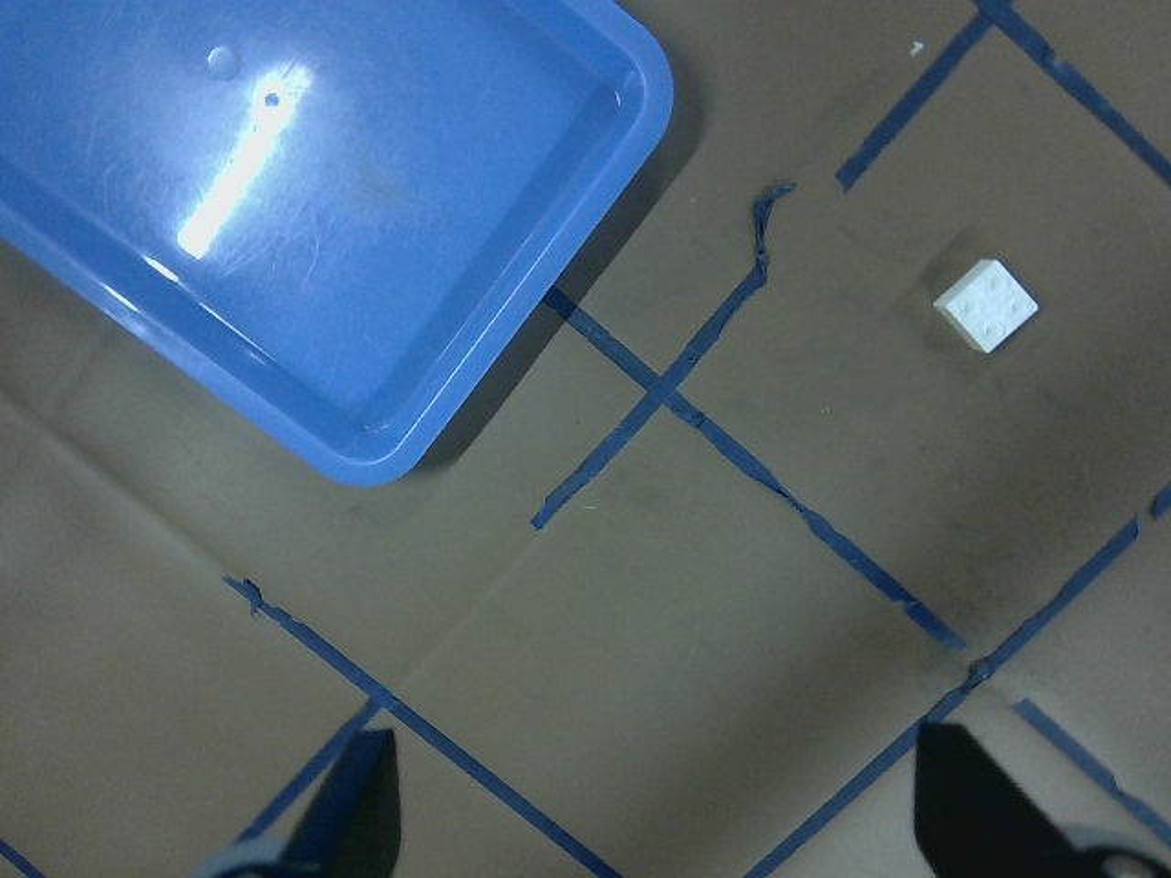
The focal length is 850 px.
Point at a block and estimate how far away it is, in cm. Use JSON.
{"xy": [985, 302], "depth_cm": 40.7}
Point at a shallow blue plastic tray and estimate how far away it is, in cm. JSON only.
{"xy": [322, 200], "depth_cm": 43.5}
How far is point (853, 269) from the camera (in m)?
0.426
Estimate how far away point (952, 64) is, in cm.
40.3
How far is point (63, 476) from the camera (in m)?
0.476
